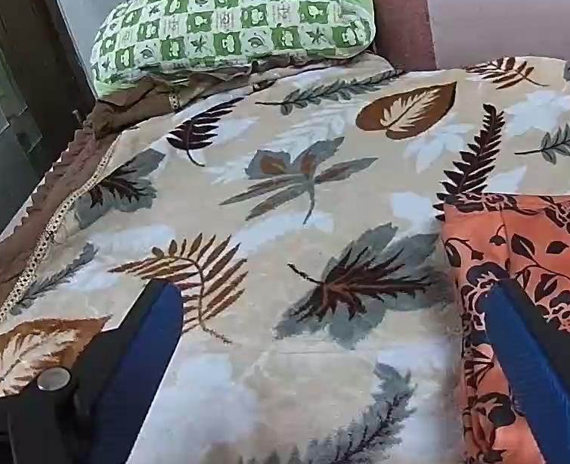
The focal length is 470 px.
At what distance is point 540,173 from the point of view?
1.555 ft

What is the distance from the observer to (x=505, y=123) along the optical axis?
0.547m

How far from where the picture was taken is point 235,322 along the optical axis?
403 mm

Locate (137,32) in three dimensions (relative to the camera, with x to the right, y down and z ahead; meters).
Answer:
(-0.267, -0.339, 0.731)

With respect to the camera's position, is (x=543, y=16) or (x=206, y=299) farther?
(x=543, y=16)

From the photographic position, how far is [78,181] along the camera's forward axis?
63.2 centimetres

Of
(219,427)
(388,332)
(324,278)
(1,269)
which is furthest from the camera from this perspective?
(1,269)

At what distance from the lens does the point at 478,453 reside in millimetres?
226

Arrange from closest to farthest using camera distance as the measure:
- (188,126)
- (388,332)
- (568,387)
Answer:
(568,387) → (388,332) → (188,126)

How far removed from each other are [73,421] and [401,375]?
0.999 feet

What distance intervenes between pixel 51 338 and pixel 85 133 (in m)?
0.438

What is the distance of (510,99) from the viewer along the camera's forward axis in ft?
1.901

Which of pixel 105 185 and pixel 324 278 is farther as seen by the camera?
pixel 105 185

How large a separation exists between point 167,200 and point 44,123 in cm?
76.3

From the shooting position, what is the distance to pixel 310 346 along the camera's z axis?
379 mm

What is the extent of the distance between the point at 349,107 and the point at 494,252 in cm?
37.0

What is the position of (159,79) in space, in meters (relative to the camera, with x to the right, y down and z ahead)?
(-0.215, -0.247, 0.723)

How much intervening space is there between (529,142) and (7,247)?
660 mm

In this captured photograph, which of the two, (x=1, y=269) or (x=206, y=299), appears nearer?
(x=206, y=299)

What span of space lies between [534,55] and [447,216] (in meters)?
0.469

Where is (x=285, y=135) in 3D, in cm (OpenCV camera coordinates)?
(0.0, -13.2, 62.9)

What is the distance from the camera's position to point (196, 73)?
0.719m

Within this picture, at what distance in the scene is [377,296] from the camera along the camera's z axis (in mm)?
408
